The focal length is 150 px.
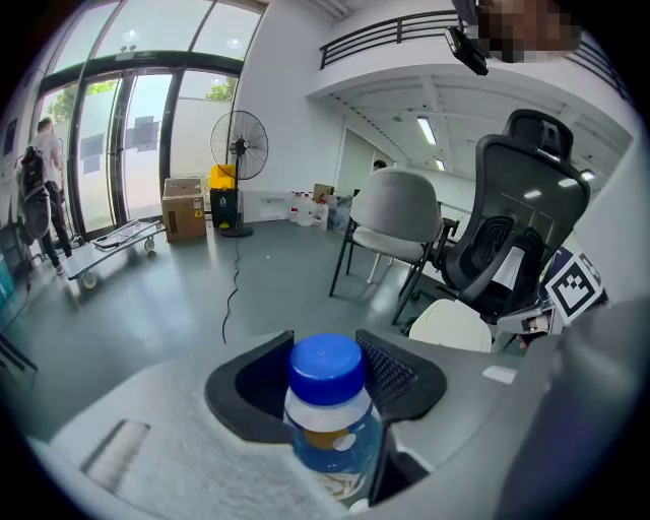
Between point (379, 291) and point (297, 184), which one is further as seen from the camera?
point (297, 184)

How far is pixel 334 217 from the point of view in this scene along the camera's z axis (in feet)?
10.398

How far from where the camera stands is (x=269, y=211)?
251.8cm

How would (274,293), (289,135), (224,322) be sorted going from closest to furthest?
(224,322) → (274,293) → (289,135)

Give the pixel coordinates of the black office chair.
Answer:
(508, 235)

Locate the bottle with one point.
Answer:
(325, 377)

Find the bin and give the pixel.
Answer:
(447, 326)

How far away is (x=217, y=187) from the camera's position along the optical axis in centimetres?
188.2

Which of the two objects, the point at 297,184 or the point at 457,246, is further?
the point at 297,184

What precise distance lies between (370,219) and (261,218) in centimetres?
224.7

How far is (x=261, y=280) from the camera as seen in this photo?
1044 millimetres

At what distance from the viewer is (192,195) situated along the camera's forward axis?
4.712 ft

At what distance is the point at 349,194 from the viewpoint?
13.323ft

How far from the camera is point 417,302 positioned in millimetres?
1054

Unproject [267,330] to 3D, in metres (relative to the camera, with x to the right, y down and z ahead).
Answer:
(-0.278, 0.359, 0.693)

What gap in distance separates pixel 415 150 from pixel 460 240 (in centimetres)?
566.4

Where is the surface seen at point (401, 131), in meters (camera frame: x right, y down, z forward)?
(2.093, -3.414, 3.178)

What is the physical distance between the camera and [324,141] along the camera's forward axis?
2765 mm

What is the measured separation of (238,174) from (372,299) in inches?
82.27

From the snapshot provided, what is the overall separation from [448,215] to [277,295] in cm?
648.7
